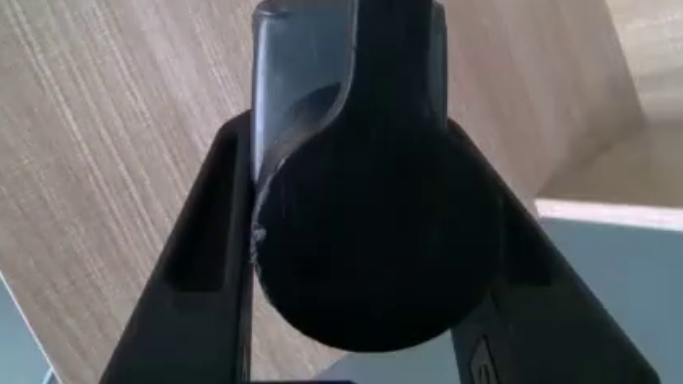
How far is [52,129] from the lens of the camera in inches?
10.12

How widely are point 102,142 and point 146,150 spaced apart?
23 mm

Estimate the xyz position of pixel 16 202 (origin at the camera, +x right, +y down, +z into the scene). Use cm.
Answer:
(-16.4, 0.6, 25.2)

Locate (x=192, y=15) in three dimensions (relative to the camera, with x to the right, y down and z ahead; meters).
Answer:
(-0.085, -0.101, 0.287)

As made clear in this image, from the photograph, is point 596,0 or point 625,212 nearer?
point 625,212

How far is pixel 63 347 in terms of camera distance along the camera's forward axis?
0.268 m

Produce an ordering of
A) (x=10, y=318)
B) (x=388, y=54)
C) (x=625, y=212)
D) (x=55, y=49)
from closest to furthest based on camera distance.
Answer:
(x=388, y=54) → (x=55, y=49) → (x=625, y=212) → (x=10, y=318)

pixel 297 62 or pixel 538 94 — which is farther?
pixel 538 94

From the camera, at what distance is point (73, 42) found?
0.259 meters

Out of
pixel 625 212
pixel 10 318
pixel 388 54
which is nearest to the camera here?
pixel 388 54

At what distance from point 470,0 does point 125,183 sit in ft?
0.883

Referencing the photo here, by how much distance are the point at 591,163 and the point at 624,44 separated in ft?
0.355

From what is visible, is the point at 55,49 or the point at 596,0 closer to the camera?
the point at 55,49

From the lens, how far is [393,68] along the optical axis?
0.222ft

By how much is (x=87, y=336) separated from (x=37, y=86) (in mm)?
134

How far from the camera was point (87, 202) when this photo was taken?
10.54 inches

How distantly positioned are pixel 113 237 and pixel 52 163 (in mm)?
50

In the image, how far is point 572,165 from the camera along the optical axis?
15.94 inches

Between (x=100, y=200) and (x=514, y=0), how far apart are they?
12.75 inches

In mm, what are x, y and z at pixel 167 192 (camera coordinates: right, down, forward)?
(-97, 0, 286)

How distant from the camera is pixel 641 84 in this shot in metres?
0.430

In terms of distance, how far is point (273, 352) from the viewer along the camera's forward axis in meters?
0.324

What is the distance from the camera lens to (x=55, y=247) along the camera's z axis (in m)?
0.262
